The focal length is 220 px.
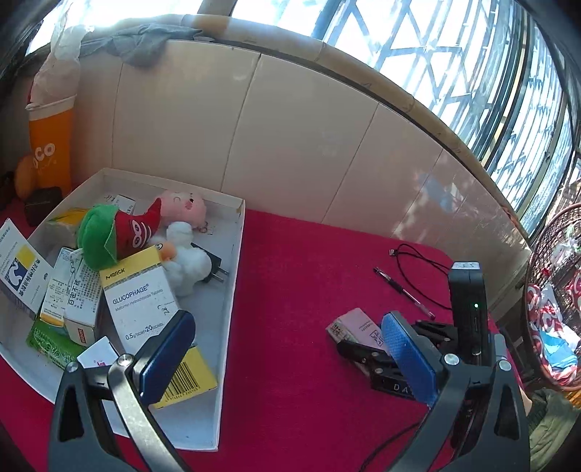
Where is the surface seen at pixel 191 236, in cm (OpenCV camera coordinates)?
(-9.1, -0.9, 20.0)

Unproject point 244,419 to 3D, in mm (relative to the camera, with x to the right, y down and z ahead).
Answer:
(-36, 146, 144)

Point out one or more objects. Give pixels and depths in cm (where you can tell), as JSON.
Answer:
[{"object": "white box", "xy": [229, 289], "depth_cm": 21.1}, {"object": "orange cup", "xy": [51, 145]}, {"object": "tiled wall", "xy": [309, 138], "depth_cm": 31.4}]

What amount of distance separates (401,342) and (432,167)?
1.471 feet

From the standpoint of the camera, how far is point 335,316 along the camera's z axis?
266 millimetres

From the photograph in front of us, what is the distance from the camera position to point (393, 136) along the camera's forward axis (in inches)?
12.97

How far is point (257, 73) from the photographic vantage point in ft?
0.767

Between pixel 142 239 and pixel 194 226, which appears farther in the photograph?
pixel 194 226

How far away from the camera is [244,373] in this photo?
0.178 m

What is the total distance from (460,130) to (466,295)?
31.59 inches

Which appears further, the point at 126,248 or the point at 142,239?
the point at 142,239

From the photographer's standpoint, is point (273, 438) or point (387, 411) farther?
point (387, 411)

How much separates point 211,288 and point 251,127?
0.224m

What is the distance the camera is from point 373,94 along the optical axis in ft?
1.011

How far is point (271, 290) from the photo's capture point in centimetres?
26.5

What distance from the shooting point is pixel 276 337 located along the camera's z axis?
21.9 cm

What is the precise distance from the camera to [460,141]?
0.395 metres

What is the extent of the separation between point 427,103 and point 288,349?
2.483 ft
